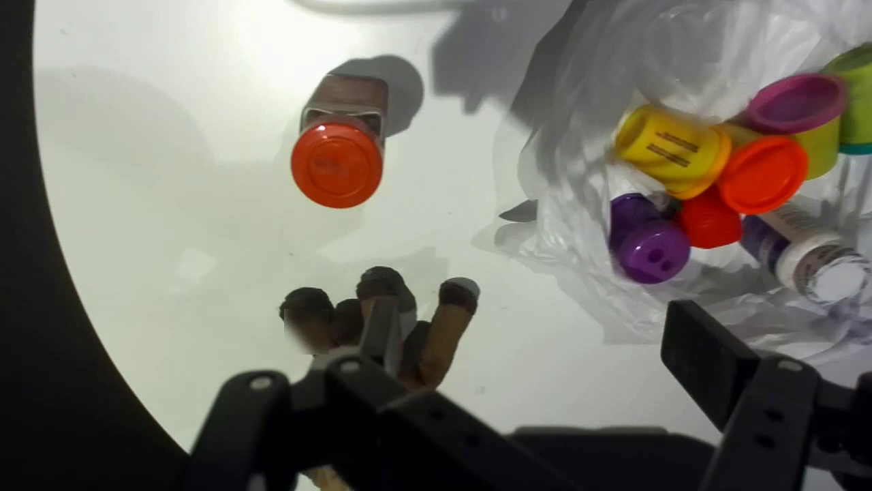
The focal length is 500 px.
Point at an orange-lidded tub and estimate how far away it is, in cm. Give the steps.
Position in the image: (764, 174)
Opposite edges: (724, 168), (808, 170)
Span in the image = sqrt((808 - 724)^2 + (170 - 168)^2) = 84 px
Real span: about 5.4 cm
Depth = focal length * real span / span in the image = 500 * 5.4 / 84 = 32.1 cm
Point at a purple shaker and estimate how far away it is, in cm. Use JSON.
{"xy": [647, 238], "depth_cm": 32.9}
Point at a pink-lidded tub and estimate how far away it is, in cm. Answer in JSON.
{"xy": [797, 106], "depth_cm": 31.6}
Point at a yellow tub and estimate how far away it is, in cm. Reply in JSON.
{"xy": [670, 151], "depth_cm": 31.3}
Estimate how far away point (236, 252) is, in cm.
38.1
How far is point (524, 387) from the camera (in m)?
0.475
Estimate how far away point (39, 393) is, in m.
0.463
